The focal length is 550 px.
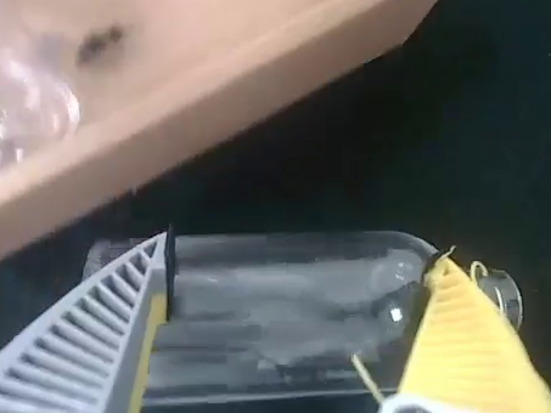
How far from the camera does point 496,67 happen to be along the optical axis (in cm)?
20.2

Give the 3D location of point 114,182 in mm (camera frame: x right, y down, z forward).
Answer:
(-48, -7, 162)

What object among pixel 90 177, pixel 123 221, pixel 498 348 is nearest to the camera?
pixel 498 348

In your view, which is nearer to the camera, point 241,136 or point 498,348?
point 498,348

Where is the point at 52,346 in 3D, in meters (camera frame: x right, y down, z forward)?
(-0.038, 0.024, 0.093)

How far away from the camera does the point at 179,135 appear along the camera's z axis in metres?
0.151

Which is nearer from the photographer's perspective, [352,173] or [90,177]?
[90,177]

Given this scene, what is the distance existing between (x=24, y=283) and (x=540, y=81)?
0.190m

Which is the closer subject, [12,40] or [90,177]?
[90,177]

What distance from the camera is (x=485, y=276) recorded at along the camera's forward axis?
18.3 centimetres

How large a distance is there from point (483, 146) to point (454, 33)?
0.044m

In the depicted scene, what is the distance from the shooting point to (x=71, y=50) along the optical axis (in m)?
0.189

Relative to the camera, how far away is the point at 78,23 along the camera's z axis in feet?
0.629

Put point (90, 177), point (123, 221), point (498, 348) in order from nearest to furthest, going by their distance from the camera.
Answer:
point (498, 348)
point (90, 177)
point (123, 221)

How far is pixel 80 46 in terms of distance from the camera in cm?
19.0

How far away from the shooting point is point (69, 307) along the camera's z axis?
100 millimetres

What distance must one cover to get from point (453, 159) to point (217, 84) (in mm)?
97

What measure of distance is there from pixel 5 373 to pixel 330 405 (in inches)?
4.28

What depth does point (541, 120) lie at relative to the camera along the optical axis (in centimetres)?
19.9

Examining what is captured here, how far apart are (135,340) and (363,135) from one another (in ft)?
0.385

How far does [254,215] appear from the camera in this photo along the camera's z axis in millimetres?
184

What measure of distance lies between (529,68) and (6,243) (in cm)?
18.6

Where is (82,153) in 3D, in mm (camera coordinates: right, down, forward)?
(-45, -12, 126)
